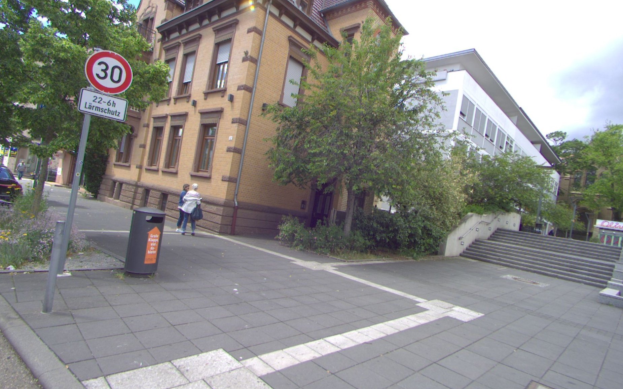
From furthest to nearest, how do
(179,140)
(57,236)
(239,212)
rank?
1. (179,140)
2. (239,212)
3. (57,236)

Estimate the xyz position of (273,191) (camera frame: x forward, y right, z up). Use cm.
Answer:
(1412, -161, 13)

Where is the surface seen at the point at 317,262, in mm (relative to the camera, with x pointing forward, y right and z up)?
(8728, 165, -1739)

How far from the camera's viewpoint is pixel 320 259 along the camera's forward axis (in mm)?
9309

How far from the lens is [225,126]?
510 inches

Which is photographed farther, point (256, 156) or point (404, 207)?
point (404, 207)

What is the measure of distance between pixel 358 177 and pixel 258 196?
16.9 ft

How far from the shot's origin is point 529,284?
999cm

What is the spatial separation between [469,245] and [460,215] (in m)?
1.61

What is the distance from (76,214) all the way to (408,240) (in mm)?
12797

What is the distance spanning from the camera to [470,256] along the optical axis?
15.0 metres

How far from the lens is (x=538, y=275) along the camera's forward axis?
12.8 metres

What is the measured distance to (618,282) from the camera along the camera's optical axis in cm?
1145

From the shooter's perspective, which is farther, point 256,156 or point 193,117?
point 193,117

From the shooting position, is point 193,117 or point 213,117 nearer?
point 213,117

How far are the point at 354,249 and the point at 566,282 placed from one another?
788 centimetres

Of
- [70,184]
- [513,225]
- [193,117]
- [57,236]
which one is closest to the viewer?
[57,236]

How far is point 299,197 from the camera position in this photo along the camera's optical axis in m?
15.4

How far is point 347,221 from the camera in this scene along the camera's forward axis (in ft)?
37.8

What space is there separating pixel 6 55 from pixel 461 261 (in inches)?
578

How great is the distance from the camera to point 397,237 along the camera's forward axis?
459 inches

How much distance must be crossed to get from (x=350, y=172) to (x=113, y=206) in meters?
14.5

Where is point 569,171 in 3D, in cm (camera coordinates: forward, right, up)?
(6644, 5108, 428)
